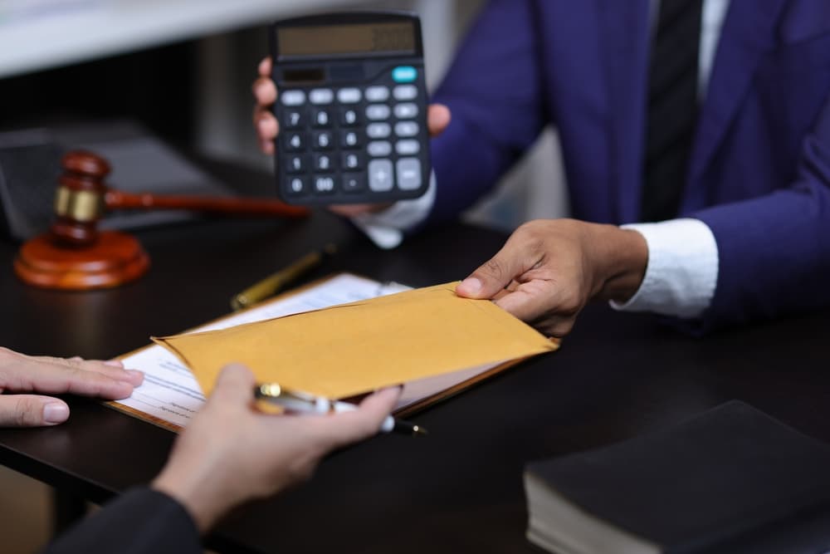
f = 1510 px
hey which is further back, the manila envelope located at [365, 342] or the white shirt cuff located at [676, 269]
the white shirt cuff
The spot at pixel [25, 173] and the spot at pixel [476, 297]: which one is nearer to the camera?
the spot at pixel [476, 297]
More than 50 centimeters between the camera and the spot at pixel [557, 399]?
yes
Say the depth of the spot at pixel [168, 166].
139.3 centimeters
Q: distance between the white shirt cuff located at [676, 269] and the manila envelope located at [365, 342]?
28.3 centimeters
Could you work out the distance between the spot at pixel [25, 173] and the spot at pixel [168, 166]?
15.0 centimeters
How far would I have to move to get from the spot at pixel [476, 297] to the spot at pixel [557, 399] in a straight line?
9.3 centimeters
